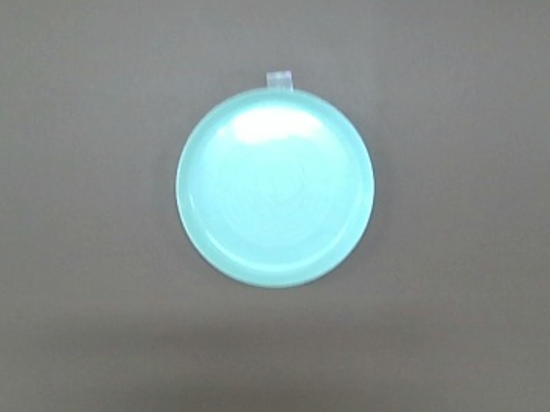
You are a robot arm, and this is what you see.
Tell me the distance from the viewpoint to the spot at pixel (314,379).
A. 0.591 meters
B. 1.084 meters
A. 0.591 meters
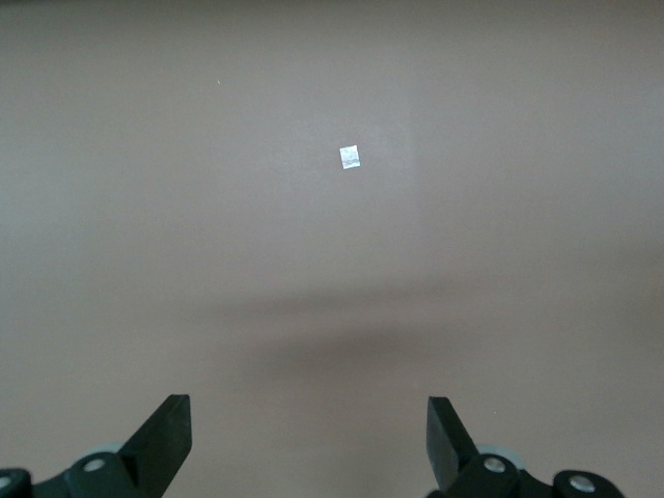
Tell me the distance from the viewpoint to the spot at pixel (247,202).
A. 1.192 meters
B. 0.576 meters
B. 0.576 meters
